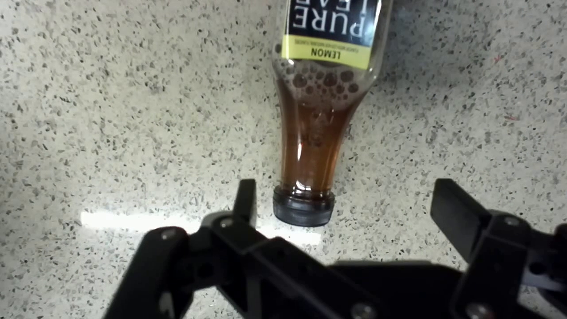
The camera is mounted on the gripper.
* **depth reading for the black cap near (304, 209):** 197 millimetres
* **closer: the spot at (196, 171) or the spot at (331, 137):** The spot at (331, 137)
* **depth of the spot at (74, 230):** 253 millimetres
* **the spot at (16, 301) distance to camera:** 259 millimetres
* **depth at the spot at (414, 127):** 254 millimetres
